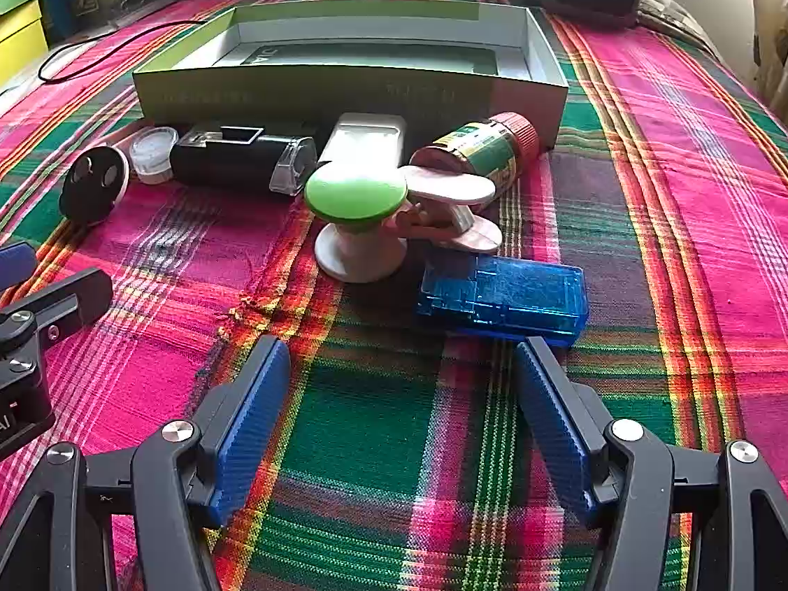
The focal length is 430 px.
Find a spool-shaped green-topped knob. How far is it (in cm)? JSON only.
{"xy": [357, 215], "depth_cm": 12.8}
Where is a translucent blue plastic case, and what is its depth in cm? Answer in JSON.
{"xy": [503, 296], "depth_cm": 12.6}
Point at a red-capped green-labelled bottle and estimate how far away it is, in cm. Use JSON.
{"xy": [482, 149], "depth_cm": 15.4}
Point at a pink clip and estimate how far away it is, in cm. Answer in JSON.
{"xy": [450, 208], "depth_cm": 13.9}
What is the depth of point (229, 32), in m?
0.308
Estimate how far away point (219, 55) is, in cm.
30.0
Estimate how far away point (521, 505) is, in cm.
9.2
